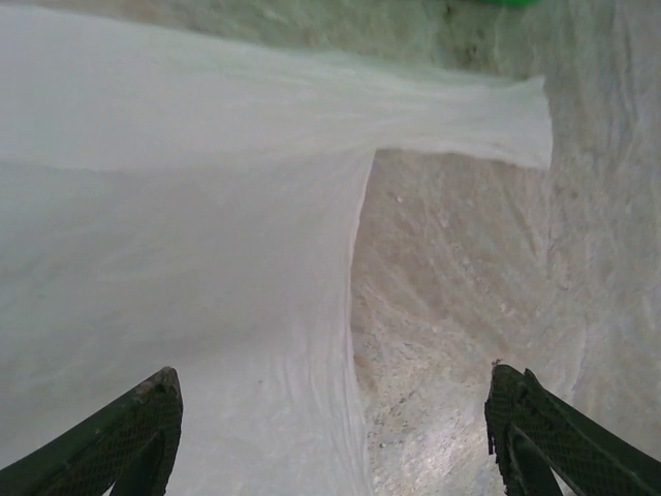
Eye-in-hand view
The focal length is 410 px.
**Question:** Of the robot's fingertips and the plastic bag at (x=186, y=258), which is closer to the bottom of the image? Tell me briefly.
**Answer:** The robot's fingertips are closer to the bottom edge than the plastic bag at (x=186, y=258).

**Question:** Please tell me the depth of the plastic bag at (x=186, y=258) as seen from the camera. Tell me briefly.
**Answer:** The estimated depth of the plastic bag at (x=186, y=258) from the camera is 192 millimeters.

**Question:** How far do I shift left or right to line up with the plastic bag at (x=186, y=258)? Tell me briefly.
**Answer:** Measured left/right from the fingertips, the plastic bag at (x=186, y=258) sits 70 millimeters to the left.

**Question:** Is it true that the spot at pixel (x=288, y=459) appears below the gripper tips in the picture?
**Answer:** Yes.

